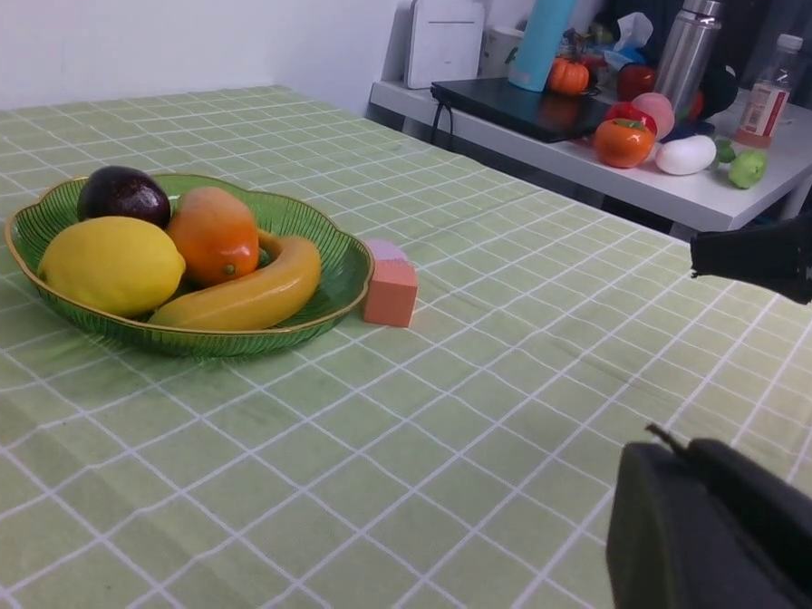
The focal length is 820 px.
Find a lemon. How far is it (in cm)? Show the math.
Pixel: (110, 263)
Edge pixels: (53, 240), (177, 286)
Span in the image = √((177 − 53)² + (286 − 240)²) = 132 px
True span ≈ 7.9 cm
Depth = focal length × true span / span in the image = 820 × 7.9 / 132 = 49.1 cm
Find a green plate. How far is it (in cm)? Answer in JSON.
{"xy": [287, 216], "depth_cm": 65.7}
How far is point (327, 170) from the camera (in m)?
0.918
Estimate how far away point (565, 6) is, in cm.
140.5
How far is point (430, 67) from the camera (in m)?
1.401
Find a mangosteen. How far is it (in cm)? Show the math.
Pixel: (121, 193)
Edge pixels: (81, 191), (169, 200)
Span in the image = √((169 − 81)² + (200 − 191)²) = 88 px
True span ≈ 6.0 cm
Depth = focal length × true span / span in the image = 820 × 6.0 / 88 = 55.9 cm
